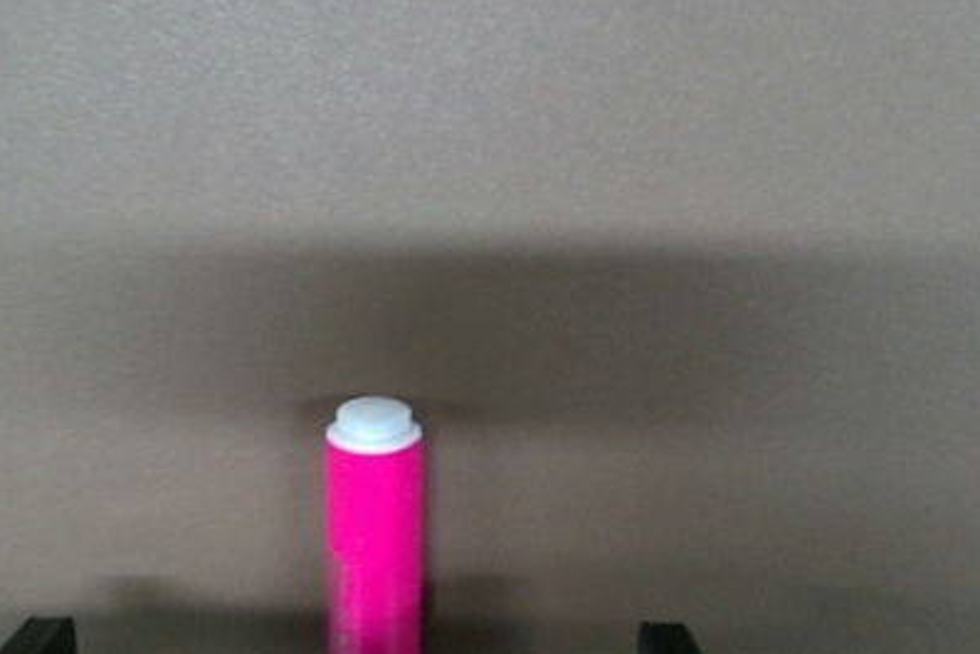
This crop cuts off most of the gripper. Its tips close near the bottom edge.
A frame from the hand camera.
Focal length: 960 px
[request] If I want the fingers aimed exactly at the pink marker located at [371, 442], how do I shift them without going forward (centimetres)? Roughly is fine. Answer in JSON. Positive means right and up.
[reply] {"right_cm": 0, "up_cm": 4}
